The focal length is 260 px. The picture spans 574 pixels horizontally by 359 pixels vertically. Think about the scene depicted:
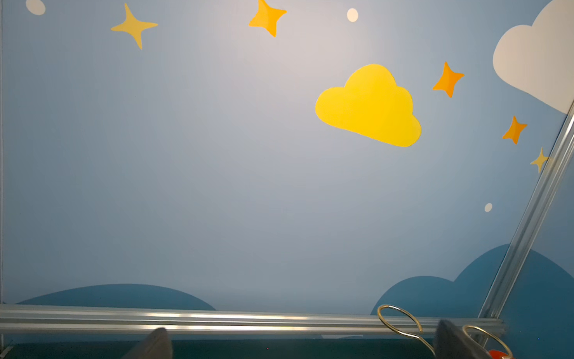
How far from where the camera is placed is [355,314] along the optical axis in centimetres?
66.2

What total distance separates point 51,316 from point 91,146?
27.1 centimetres

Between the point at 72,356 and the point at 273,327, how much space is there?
348 mm

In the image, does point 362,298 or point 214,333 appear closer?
point 214,333

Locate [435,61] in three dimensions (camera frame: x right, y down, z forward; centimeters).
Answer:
(30.7, -22.5, 52.8)

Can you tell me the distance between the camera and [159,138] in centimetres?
44.8

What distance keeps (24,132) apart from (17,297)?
0.269m

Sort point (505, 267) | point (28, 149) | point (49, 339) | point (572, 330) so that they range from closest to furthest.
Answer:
point (28, 149) < point (49, 339) < point (572, 330) < point (505, 267)

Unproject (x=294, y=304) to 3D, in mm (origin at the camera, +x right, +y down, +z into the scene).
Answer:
(20, 273, 605)

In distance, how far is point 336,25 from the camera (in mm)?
465

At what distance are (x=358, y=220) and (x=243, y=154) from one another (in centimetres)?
29.4

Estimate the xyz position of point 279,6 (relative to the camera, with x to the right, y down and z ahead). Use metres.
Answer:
(-0.012, -0.262, 0.436)

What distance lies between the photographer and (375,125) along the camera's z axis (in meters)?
0.535

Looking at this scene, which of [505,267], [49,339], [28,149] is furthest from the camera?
[505,267]

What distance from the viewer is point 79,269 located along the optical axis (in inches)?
18.74

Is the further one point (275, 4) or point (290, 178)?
point (290, 178)

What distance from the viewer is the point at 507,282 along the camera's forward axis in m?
0.734

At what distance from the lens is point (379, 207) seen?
59.1cm

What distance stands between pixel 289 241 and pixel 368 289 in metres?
0.262

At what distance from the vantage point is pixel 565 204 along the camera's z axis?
652mm

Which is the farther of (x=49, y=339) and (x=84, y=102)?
(x=49, y=339)

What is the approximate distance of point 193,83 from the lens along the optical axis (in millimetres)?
438

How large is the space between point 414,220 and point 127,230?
617 millimetres
